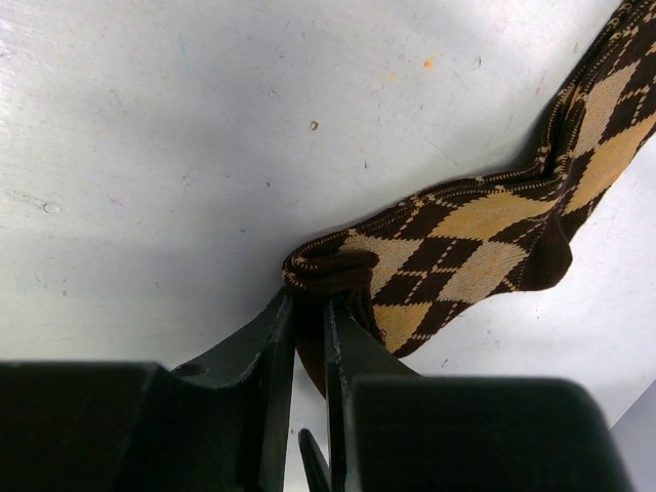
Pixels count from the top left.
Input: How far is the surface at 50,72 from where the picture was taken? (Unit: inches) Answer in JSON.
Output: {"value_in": 3.5}
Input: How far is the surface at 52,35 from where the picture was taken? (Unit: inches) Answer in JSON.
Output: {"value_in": 3.4}
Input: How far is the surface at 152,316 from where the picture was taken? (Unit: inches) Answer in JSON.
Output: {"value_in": 5.2}
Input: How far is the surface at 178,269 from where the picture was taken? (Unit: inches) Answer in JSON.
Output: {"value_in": 5.0}
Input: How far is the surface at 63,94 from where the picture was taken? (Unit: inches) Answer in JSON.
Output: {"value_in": 3.6}
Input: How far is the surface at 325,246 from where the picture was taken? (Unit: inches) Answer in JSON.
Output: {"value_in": 5.7}
